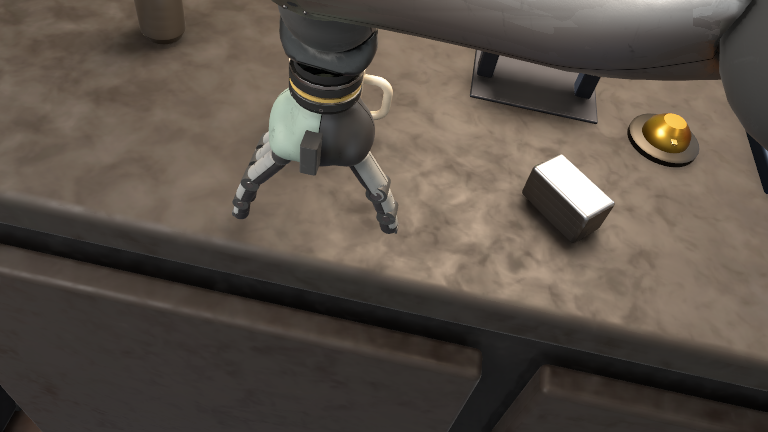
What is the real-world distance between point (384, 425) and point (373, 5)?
69.8 centimetres

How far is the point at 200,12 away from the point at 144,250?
39.5 centimetres

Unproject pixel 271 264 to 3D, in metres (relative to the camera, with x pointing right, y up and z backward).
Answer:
(-0.120, -0.052, -0.648)

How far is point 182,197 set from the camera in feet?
2.202

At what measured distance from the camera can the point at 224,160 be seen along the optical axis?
2.338 ft

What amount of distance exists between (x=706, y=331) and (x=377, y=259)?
1.178 ft

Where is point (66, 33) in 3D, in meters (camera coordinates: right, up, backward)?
(-0.426, 0.245, -0.817)

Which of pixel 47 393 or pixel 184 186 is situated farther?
pixel 47 393

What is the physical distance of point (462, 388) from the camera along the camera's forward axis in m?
0.739

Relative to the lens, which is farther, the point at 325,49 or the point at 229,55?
the point at 229,55

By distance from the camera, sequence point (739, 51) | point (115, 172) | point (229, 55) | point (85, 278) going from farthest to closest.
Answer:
point (229, 55) > point (85, 278) > point (115, 172) > point (739, 51)

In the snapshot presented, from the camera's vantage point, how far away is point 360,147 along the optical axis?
518 mm

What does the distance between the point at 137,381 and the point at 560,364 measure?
61.1cm

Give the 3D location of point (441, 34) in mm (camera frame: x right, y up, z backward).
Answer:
(28, 88, -296)

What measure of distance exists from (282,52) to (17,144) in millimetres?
349

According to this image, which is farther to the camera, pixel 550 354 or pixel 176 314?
pixel 550 354

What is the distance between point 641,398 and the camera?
0.723 meters

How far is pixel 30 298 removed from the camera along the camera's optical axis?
0.756 metres

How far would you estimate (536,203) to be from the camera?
72.1 centimetres

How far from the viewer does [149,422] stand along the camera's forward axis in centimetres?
105.0

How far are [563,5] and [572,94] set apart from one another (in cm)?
66.4

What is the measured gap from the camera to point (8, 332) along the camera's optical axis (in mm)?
852

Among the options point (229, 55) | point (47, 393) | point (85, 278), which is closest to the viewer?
point (85, 278)
